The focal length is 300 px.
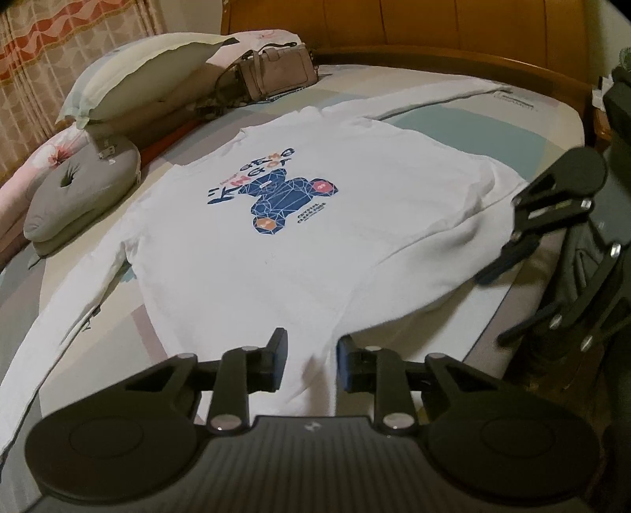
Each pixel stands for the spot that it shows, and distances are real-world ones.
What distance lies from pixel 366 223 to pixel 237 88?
2.271 feet

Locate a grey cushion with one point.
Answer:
(82,193)

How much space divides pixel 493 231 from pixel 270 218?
22.3 centimetres

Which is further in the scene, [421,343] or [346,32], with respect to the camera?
[346,32]

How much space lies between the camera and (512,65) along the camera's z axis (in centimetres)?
47.4

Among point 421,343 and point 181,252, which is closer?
point 421,343

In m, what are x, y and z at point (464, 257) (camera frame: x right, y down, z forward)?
(0.118, -0.007, 0.208)

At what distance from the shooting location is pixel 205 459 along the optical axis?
44mm

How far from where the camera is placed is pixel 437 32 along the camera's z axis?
0.57m

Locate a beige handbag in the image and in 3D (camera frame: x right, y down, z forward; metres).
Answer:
(275, 73), at (-0.100, -0.523, 0.672)

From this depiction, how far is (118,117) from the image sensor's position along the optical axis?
55.5cm

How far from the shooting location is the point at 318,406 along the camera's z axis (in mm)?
167

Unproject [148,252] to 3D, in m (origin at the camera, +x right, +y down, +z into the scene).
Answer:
(-0.201, -0.017, 0.320)

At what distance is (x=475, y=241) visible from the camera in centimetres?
21.9

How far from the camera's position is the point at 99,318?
268mm

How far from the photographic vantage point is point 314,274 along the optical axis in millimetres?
242

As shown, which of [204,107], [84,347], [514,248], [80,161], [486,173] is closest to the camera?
[514,248]

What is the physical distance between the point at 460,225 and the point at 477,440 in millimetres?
214

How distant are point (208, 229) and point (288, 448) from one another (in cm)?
30.4

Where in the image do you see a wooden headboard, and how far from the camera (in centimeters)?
(394, 23), 64.7 centimeters

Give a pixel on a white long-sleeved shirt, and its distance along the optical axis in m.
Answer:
(315, 245), 0.265 m
